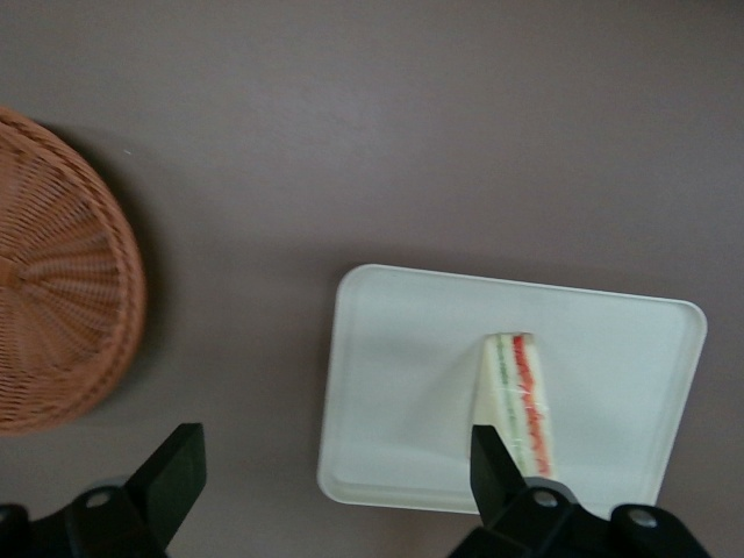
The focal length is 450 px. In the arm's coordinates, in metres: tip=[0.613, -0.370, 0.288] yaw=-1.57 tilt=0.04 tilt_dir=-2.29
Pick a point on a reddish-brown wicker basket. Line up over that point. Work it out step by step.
Reddish-brown wicker basket: at (71, 264)
Where the gripper would land: (352, 283)
Offset right in the image ≈ -0.261 m
Offset up in the image ≈ 0.025 m
Image right, in the arm's axes = (cos(yaw), sin(yaw)) = (cos(-1.57), sin(-1.57)) = (0.001, -1.000)
Image up, in the arm's axes = (-sin(yaw), cos(yaw)) = (1.000, 0.001)
Move = offset right × image right + offset up × image up = -0.261 × (0.001, -1.000) + 0.025 × (1.000, 0.001) = (0.025, 0.261) m
Target = tip + move = (0.613, -0.370) + (0.025, 0.261) = (0.638, -0.109) m
Distance to move = √(0.025² + 0.261²) = 0.262 m
Lined up already (within 0.02 m)? 0.262 ≥ 0.02, so no
